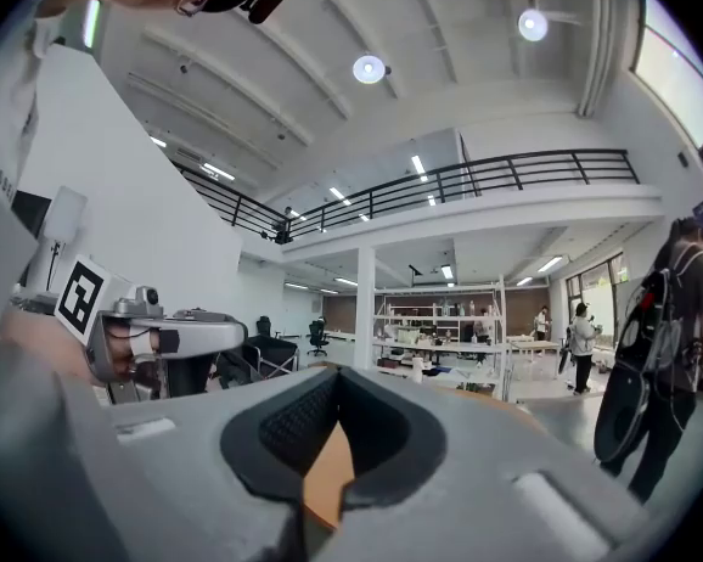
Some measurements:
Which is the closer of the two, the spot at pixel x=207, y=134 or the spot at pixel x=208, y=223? the spot at pixel x=208, y=223
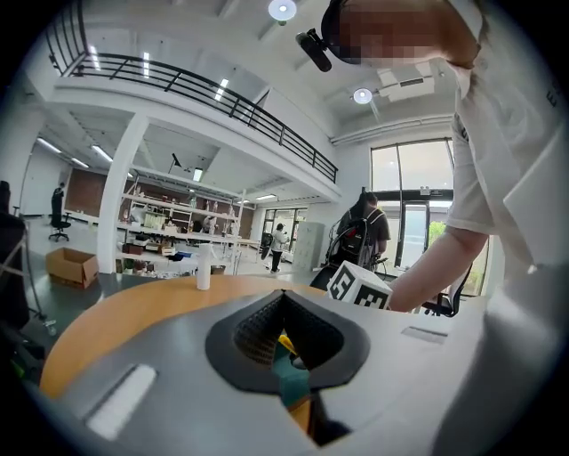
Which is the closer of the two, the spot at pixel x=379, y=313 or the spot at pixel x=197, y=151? the spot at pixel x=379, y=313
